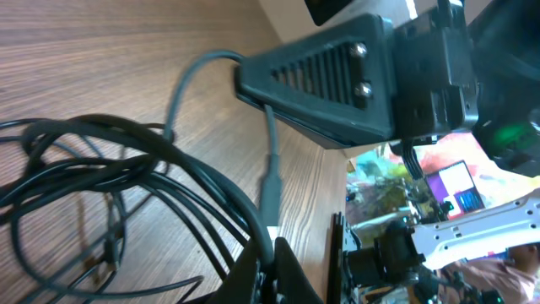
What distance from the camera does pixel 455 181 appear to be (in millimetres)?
2293

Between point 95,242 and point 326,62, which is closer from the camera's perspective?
point 326,62

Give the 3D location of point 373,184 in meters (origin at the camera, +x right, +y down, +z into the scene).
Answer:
(0.910, 0.279, 2.419)

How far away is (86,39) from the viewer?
274mm

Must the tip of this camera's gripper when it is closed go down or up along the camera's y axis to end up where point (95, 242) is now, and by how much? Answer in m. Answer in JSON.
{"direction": "down", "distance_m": 0.036}

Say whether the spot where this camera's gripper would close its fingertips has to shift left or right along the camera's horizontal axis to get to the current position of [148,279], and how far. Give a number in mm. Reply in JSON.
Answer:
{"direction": "left", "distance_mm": 103}

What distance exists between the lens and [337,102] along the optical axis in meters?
0.136

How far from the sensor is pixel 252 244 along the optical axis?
0.269 feet

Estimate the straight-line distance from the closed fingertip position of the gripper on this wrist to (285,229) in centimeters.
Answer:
36.6

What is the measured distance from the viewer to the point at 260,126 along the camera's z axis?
519mm

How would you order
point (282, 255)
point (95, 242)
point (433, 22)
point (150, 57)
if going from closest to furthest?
1. point (282, 255)
2. point (433, 22)
3. point (95, 242)
4. point (150, 57)

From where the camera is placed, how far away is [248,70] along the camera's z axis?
0.409ft

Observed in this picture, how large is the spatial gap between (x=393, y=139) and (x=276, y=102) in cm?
6.4

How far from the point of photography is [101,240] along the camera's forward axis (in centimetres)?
21.3

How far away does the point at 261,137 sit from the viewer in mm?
508

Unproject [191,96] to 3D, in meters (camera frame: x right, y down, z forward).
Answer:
(-0.109, -0.078, 0.381)

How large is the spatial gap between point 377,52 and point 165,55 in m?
0.313

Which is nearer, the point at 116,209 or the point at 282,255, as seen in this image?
the point at 282,255

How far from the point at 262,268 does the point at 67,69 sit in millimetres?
271

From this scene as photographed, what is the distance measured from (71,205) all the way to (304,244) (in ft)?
1.209

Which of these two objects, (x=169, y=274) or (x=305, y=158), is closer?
(x=169, y=274)

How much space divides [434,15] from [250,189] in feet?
1.066

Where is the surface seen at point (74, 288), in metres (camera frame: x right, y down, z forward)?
(-0.136, 0.094, 0.188)

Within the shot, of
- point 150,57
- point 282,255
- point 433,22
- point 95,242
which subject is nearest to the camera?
point 282,255

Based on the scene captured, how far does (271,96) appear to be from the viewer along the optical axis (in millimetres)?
126

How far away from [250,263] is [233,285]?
0.012 metres

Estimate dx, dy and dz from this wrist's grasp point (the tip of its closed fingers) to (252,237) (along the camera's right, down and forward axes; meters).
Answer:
(-0.004, -0.009, -0.015)
